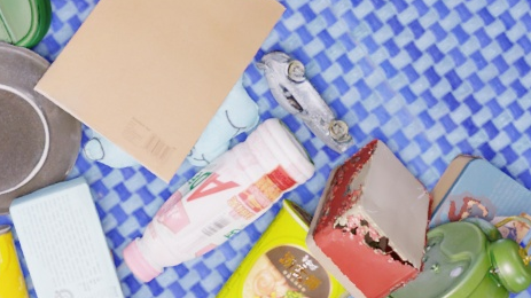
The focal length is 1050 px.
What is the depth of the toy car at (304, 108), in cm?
100.7
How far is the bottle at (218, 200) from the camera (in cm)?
99.3
